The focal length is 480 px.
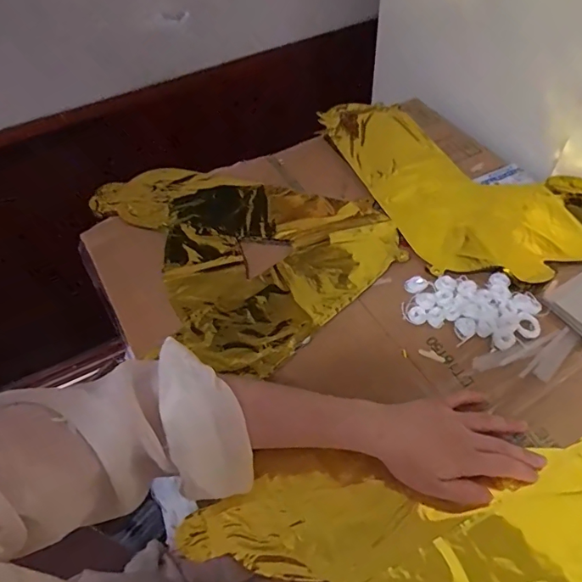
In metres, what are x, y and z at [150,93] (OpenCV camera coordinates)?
(-0.275, -0.386, 0.941)

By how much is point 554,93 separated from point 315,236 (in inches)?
16.11

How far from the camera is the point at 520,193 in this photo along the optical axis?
2.144 ft

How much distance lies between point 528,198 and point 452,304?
0.225 metres

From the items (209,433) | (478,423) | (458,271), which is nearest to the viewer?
(209,433)

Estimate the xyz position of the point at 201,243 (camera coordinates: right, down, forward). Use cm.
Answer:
(-11.7, -6.2, 62.8)

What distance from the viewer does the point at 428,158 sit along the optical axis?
0.707 metres

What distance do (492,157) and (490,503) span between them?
0.502 meters

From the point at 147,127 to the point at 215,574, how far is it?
85.5 centimetres

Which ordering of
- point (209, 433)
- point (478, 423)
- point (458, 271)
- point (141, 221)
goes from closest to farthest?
point (209, 433)
point (478, 423)
point (458, 271)
point (141, 221)

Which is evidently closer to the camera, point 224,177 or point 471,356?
point 471,356

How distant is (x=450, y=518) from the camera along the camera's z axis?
1.349ft

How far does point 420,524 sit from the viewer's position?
0.409 meters

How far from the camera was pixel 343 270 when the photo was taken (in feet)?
1.879

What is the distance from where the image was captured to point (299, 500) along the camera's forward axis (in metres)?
0.425

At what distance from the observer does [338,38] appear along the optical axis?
3.335 feet

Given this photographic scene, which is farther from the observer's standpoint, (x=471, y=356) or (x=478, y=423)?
(x=471, y=356)

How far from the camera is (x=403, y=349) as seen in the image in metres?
0.510

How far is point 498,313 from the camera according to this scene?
20.67 inches

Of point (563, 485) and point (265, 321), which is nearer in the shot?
point (563, 485)

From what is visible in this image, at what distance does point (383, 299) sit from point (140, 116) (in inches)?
27.90

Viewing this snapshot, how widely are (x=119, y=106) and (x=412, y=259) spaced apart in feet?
2.254

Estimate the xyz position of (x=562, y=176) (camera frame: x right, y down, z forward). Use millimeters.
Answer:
(360, -152, 636)
